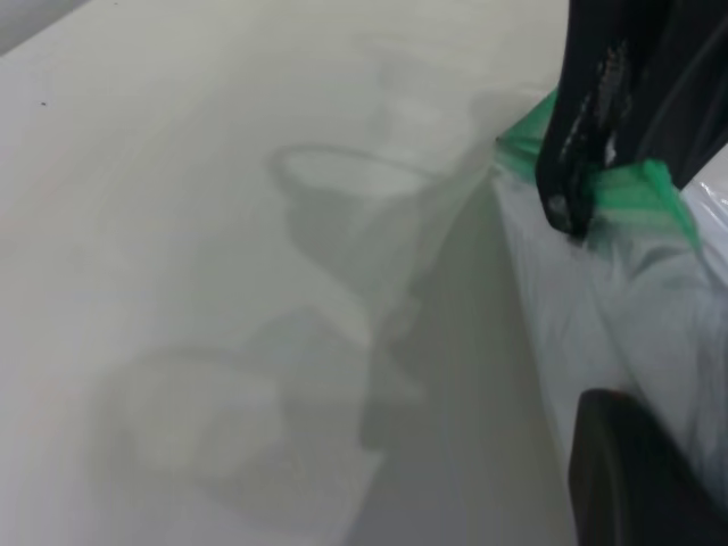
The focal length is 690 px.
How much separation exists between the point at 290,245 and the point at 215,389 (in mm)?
70

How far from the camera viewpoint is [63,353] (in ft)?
0.700

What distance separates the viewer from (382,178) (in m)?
0.295

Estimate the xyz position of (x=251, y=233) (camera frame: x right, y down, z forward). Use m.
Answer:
(-0.046, -0.018, 0.265)

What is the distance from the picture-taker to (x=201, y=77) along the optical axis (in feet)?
1.068

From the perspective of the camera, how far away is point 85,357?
0.214m

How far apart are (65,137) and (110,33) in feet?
0.272

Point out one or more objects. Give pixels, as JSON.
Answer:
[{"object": "green strip", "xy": [637, 193]}]

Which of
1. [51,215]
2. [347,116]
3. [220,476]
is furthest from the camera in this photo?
[347,116]

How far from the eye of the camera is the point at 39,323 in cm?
21.8

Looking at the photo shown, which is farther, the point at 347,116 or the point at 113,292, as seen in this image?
the point at 347,116

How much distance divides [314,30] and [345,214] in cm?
13.3

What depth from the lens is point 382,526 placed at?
0.639ft

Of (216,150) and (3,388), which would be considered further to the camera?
(216,150)

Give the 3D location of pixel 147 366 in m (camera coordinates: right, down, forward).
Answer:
(-0.069, 0.026, 0.216)

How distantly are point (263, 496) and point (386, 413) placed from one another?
4.7 centimetres

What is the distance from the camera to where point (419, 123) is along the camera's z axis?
1.048ft

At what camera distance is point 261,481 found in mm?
199
